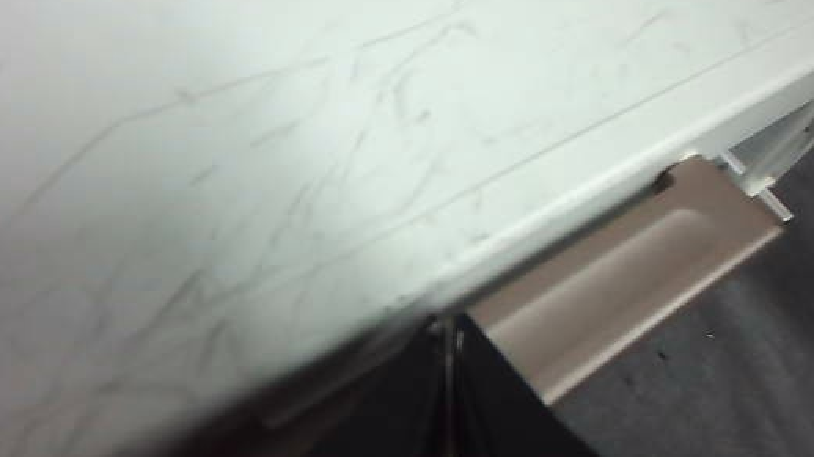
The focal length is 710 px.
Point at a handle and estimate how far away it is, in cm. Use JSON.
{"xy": [627, 277], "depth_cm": 15.1}
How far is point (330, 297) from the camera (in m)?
0.122
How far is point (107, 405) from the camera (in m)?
0.105
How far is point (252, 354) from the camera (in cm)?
11.4
